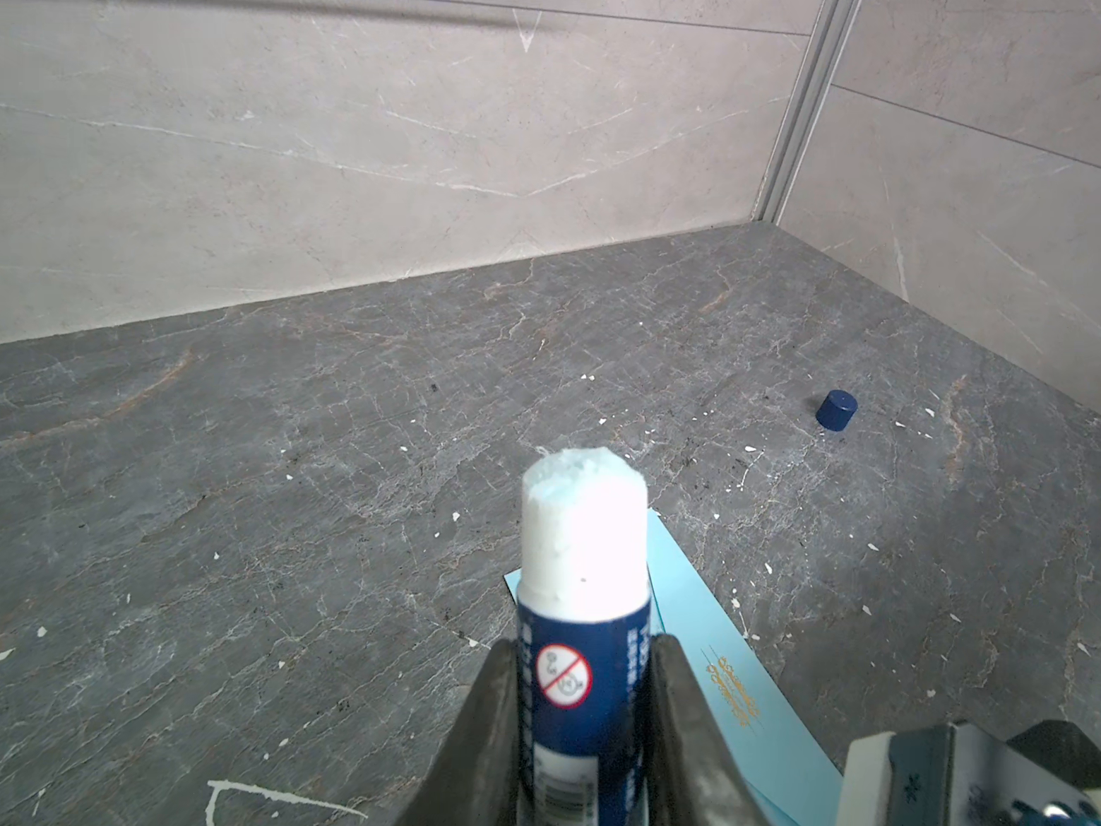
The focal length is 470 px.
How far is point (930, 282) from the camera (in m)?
0.641
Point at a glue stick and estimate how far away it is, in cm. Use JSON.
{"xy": [584, 496], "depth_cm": 7.9}
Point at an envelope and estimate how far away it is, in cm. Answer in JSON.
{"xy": [792, 775], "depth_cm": 22.9}
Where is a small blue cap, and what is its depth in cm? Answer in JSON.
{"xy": [838, 408], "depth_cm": 40.5}
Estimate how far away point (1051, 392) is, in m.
0.503
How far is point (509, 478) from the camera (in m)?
0.337
